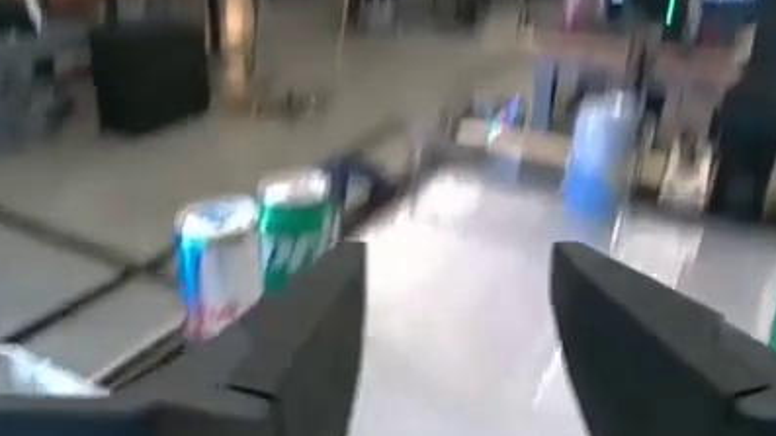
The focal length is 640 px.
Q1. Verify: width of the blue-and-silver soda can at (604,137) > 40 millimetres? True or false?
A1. True

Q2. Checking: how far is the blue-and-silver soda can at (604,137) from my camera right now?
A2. Roughly 615 millimetres

